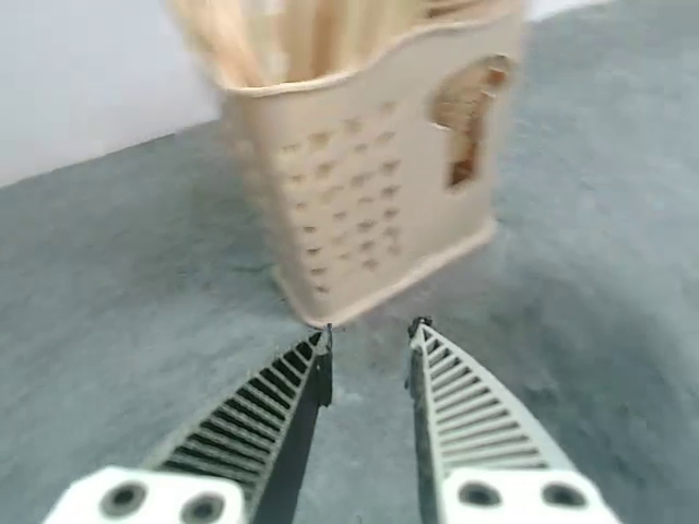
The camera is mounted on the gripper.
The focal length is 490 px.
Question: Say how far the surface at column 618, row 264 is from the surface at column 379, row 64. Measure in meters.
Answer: Around 0.191 m, point to point.

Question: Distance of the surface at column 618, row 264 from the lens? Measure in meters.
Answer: 0.288 m from the camera.

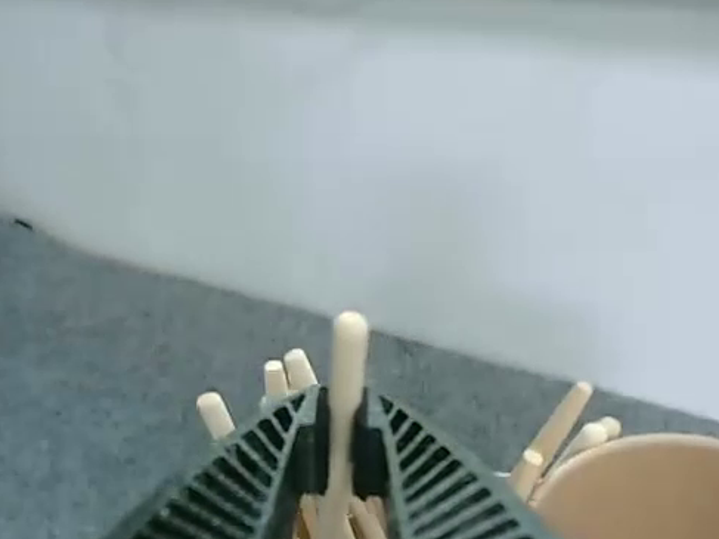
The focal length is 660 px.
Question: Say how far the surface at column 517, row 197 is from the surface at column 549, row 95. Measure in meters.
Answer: Around 0.061 m, point to point.

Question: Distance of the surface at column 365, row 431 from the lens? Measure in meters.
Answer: 0.115 m from the camera.

